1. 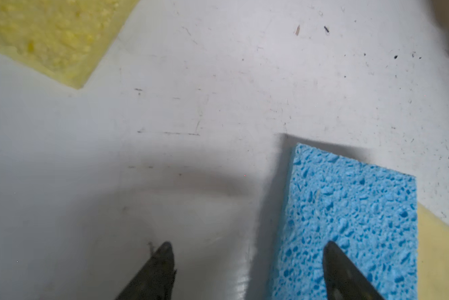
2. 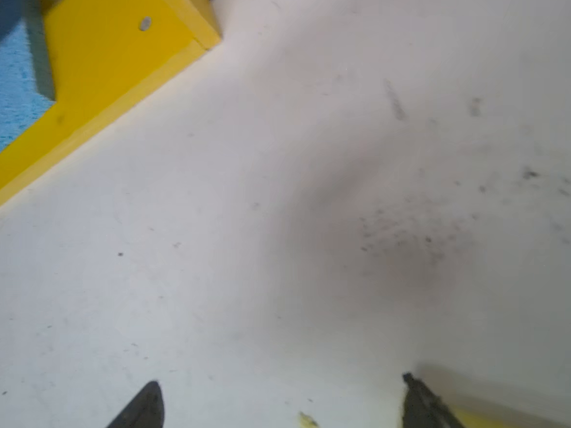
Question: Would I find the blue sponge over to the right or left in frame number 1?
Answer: Right.

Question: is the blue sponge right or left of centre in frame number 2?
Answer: Left.

